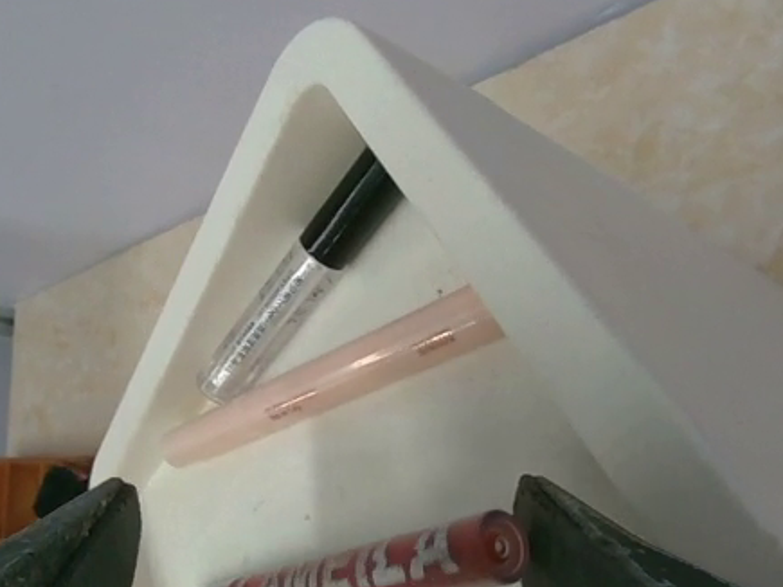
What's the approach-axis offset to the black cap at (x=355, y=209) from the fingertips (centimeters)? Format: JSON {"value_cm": 7.8}
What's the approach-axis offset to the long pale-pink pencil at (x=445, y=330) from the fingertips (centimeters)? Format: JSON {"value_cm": 4.0}
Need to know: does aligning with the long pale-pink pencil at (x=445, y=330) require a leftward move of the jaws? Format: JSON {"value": false}
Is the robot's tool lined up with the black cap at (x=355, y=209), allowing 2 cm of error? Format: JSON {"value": true}
